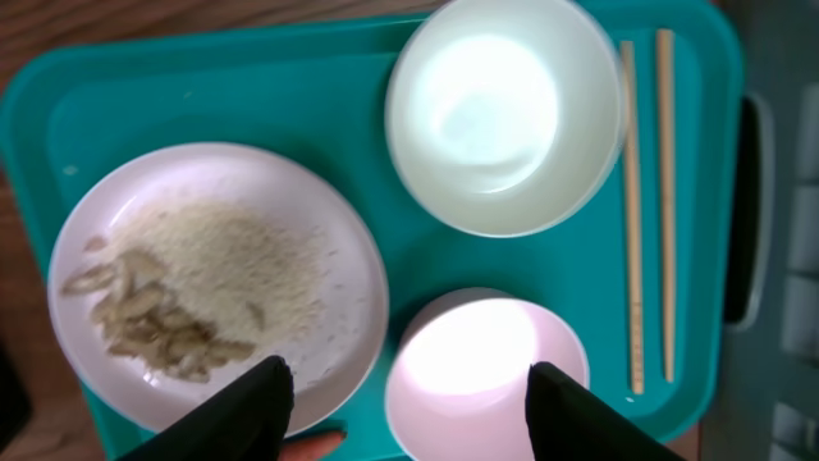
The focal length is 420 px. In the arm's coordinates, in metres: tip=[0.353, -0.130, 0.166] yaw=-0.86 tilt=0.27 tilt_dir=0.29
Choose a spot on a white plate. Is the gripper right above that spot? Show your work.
White plate: pixel (225, 172)
Where the gripper would land: (378, 230)
Error right in the image ≈ -0.086 m
Error up in the image ≈ 0.037 m
Image right, in the arm's axes = (cos(yaw), sin(yaw)) = (cos(-0.86), sin(-0.86)) = (0.652, -0.758)
Image up, in the arm's axes = (-sin(yaw), cos(yaw)) = (0.758, 0.652)
Move = error right × image right + error up × image up = -0.086 × (0.652, -0.758) + 0.037 × (0.758, 0.652) = (-0.028, 0.089) m
New position = tip + move = (0.353, -0.130) + (-0.028, 0.089) = (0.325, -0.041) m
Distance to move = √((-0.028)² + 0.089²) = 0.093 m
Lined up (within 0.02 m)? 0.093 ≥ 0.02, so no
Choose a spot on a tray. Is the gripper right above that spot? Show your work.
Tray: pixel (274, 88)
Where the gripper would land: (378, 230)
Error right in the image ≈ -0.058 m
Error up in the image ≈ 0.083 m
Image right, in the arm's axes = (cos(yaw), sin(yaw)) = (cos(-0.86), sin(-0.86)) = (0.652, -0.758)
Image up, in the arm's axes = (-sin(yaw), cos(yaw)) = (0.758, 0.652)
Move = error right × image right + error up × image up = -0.058 × (0.652, -0.758) + 0.083 × (0.758, 0.652) = (0.025, 0.098) m
New position = tip + move = (0.353, -0.130) + (0.025, 0.098) = (0.378, -0.032) m
Distance to move = √(0.025² + 0.098²) = 0.101 m
Lined up (within 0.02 m)? 0.101 ≥ 0.02, so no
